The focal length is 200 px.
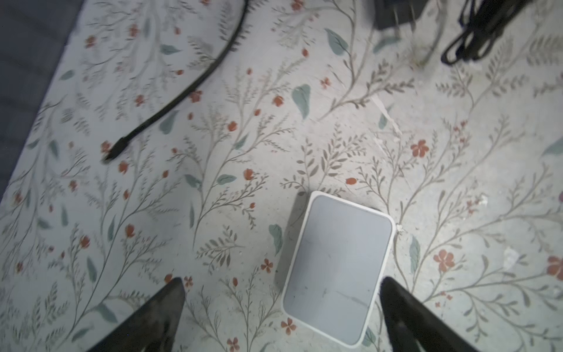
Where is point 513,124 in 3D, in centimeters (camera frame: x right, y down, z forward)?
(18.5, -3.9, 15.7)

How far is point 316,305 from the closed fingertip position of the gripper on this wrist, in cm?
9.1

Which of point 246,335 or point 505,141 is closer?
point 505,141

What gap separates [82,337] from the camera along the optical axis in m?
0.247

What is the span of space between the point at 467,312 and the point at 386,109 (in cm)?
16.8

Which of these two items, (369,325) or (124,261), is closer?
(369,325)

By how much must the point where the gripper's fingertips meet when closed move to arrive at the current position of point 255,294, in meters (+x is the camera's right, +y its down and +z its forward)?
(-0.025, 0.060, 0.104)

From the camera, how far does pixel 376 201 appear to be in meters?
0.178

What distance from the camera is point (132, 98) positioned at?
0.826ft

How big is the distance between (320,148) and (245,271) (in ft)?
0.456

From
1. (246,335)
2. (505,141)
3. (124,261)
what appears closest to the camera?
(505,141)

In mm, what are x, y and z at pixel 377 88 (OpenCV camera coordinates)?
(89, -76, 183)

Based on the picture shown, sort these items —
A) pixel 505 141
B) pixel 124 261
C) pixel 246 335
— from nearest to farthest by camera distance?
pixel 505 141, pixel 246 335, pixel 124 261

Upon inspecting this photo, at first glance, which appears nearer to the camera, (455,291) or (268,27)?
(455,291)

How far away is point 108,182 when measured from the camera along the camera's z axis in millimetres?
252

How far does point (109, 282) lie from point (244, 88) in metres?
0.273

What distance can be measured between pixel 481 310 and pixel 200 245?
0.832 ft

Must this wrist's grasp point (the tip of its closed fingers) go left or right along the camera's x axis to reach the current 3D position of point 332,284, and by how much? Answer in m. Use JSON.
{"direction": "right", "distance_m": 0.043}

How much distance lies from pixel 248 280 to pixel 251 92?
18.4cm

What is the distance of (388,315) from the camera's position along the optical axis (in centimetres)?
8.7

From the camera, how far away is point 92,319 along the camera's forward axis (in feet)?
0.804

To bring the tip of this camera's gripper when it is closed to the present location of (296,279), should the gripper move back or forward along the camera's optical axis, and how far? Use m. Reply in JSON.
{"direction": "forward", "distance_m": 0.075}

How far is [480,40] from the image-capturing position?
127mm

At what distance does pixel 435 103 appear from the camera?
0.560ft

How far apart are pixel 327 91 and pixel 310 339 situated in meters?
0.220

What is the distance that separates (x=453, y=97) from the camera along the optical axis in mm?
168

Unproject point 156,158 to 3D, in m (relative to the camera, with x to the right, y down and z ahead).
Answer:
(-0.151, -0.020, 0.237)
